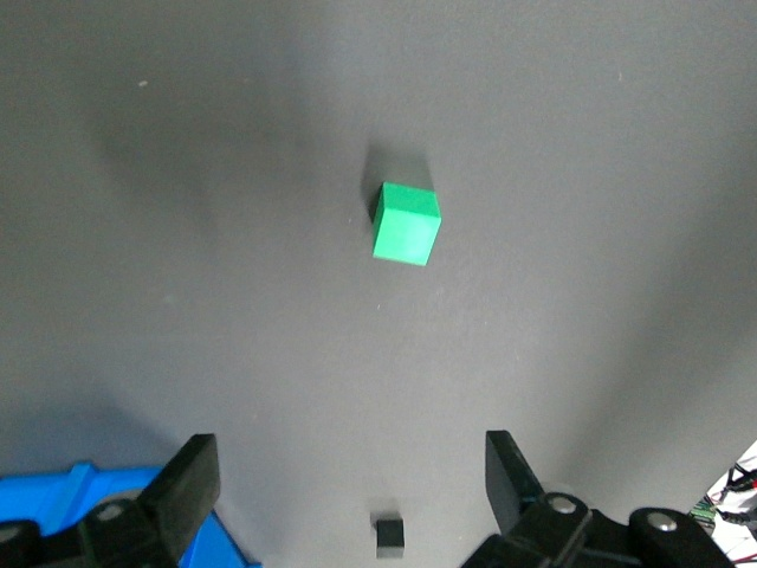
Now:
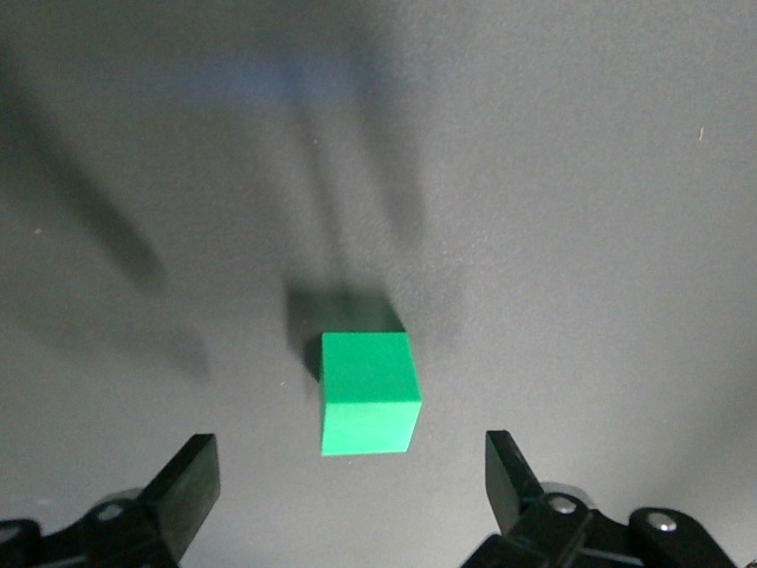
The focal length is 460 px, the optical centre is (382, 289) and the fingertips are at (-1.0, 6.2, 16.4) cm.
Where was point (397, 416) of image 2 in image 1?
[424, 228]
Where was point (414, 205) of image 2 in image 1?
[451, 98]
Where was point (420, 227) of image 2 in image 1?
[453, 114]
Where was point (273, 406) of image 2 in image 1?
[340, 238]
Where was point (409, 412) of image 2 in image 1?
[432, 227]
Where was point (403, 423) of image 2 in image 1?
[427, 236]
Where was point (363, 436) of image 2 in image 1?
[401, 242]
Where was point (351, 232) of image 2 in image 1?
[409, 111]
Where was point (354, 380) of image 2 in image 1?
[401, 200]
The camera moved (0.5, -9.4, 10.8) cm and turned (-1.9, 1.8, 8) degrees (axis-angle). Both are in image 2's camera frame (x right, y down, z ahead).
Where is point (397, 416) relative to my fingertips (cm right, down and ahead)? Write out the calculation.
Match in image 1: (424, 228)
Lens distortion: small
Corrected for the turn = (424, 228) rotated by (1.9, -1.8, -8) degrees = (400, 208)
Parallax in y = 208 - 416 = -208 px
Pixels from centre = 208 - 289 = -81 px
Depth = (focal length * move down - pixels from centre * move ahead) / parallax = (460 * (-9.4) - (-81) * 10.8) / (-208) = (-4324 - (-874.8)) / (-208) = -3449.2 / (-208) = 16.6 cm
Right of the camera = (x - centre x) * depth / focal length = (397 - 382) * 16.6 / 460 = 0.5 cm
Down from the camera = (y - centre y) * depth / focal length = (416 - 289) * 16.6 / 460 = 4.6 cm
Offset = (right, down, depth) - fingertips = (0.5, 4.6, 16.6) - (-1.0, 6.2, 16.4) = (1.5, -1.6, 0.2) cm
Between the fingers? maybe
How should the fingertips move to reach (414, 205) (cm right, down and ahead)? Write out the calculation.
Match in image 1: (451, 98)
Lens distortion: small
Corrected for the turn = (451, 98) rotated by (1.9, -1.8, -8) degrees = (409, 74)
Parallax in y = 74 - 205 = -131 px
Pixels from centre = 74 - 289 = -215 px
Depth = (focal length * move down - pixels from centre * move ahead) / parallax = (460 * (-9.4) - (-215) * 10.8) / (-131) = (-4324 - (-2322)) / (-131) = -2002 / (-131) = 15.3 cm
Right of the camera = (x - centre x) * depth / focal length = (414 - 382) * 15.3 / 460 = 1.1 cm
Down from the camera = (y - centre y) * depth / focal length = (205 - 289) * 15.3 / 460 = -2.8 cm
Offset = (right, down, depth) - fingertips = (1.1, -2.8, 15.3) - (-1.0, 6.2, 16.4) = (2.1, -9.0, -1.1) cm
Between the fingers? no
